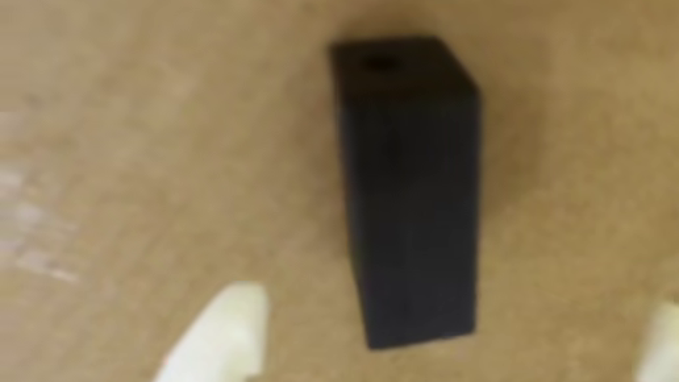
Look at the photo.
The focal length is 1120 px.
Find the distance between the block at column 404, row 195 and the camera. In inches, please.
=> I'd estimate 5.7 in.
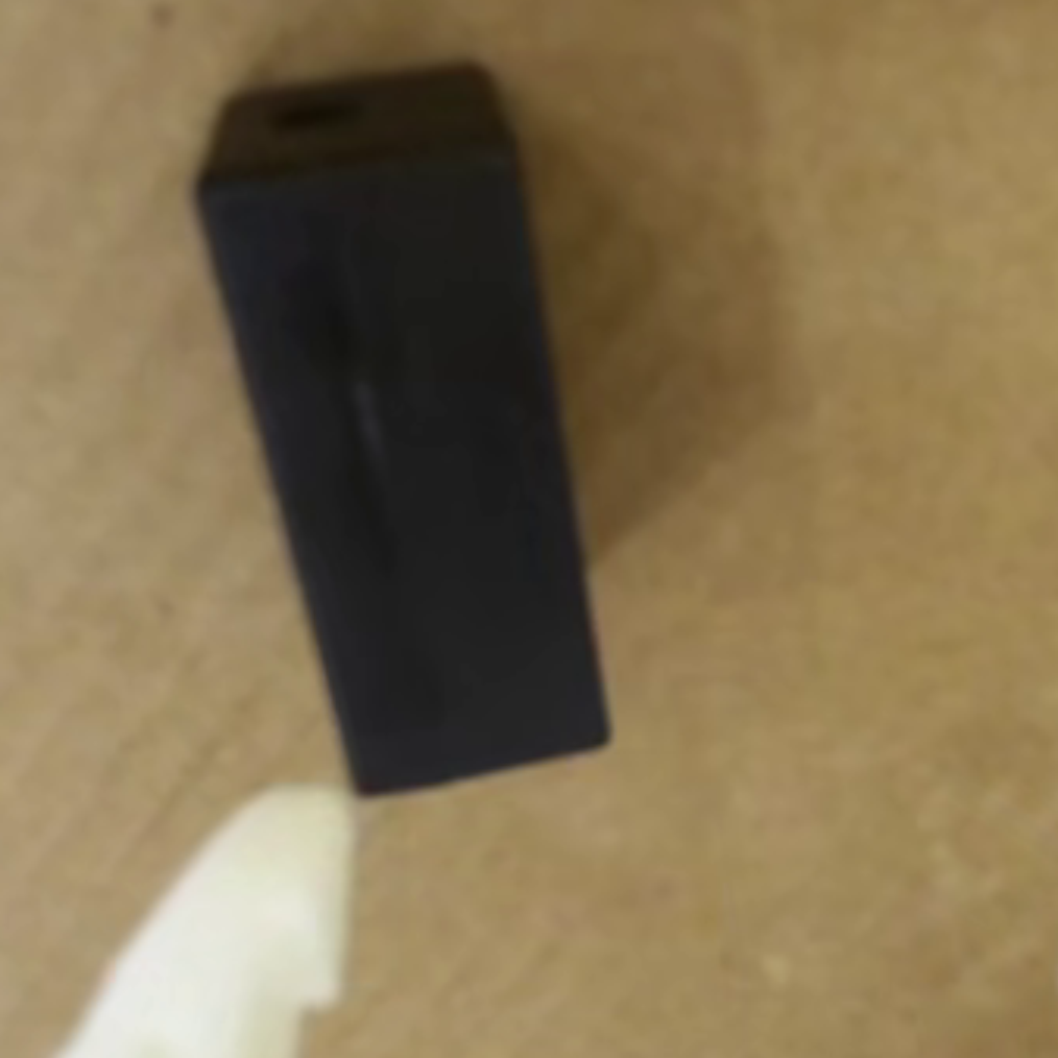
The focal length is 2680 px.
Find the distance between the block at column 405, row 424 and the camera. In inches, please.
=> I'd estimate 5.8 in.
